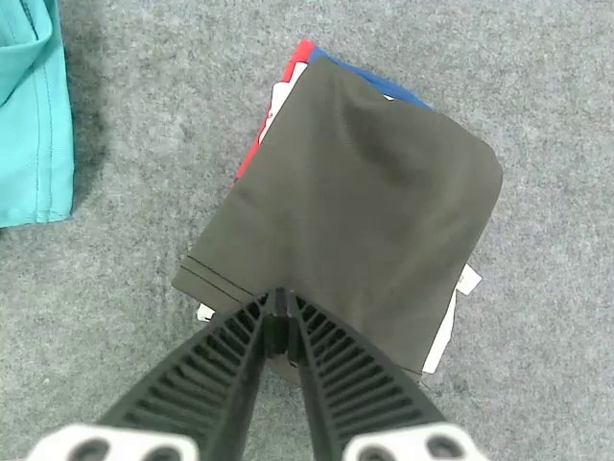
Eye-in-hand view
Q1. Estimate the real-world distance between pixel x=355, y=320 and pixel x=414, y=59.
A1. 21.6 centimetres.

Q2. How much distance separates the camera from pixel x=148, y=184?
A2. 28.3 centimetres.

Q3. Between pixel x=414, y=59 and pixel x=91, y=40, which is nearer the lens?
A3. Pixel x=91, y=40.

